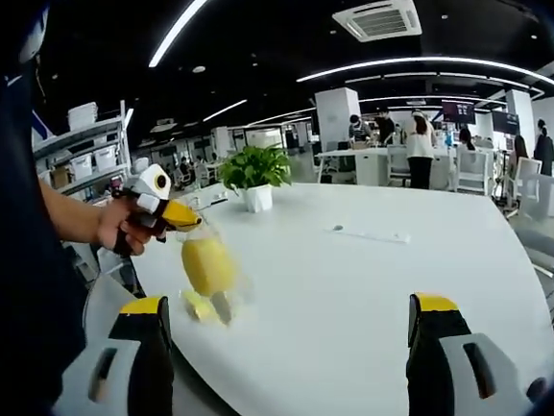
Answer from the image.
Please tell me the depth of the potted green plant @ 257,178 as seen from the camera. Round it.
approx. 91 centimetres
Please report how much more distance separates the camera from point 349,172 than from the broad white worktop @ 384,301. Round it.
approx. 361 centimetres
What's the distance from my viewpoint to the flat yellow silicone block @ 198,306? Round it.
approx. 37 centimetres
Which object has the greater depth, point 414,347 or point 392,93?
point 392,93
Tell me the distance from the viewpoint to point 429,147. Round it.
approx. 192 centimetres
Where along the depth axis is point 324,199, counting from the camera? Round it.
approx. 100 centimetres
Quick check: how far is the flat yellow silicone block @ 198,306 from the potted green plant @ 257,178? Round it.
approx. 65 centimetres
